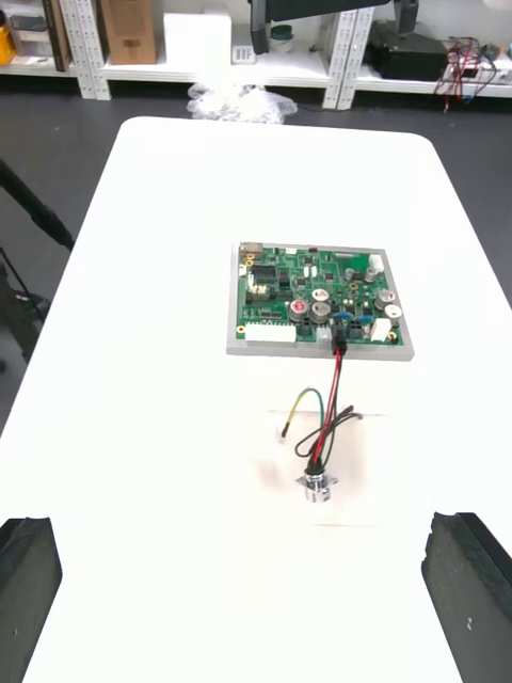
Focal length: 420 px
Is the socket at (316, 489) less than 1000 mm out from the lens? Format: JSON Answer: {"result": true}
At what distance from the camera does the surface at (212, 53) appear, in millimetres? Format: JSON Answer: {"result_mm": 2284}
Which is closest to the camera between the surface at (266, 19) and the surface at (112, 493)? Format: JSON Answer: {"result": "surface at (266, 19)"}
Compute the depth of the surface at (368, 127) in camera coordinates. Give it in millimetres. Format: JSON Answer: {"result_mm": 2397}
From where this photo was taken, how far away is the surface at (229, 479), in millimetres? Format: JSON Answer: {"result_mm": 492}
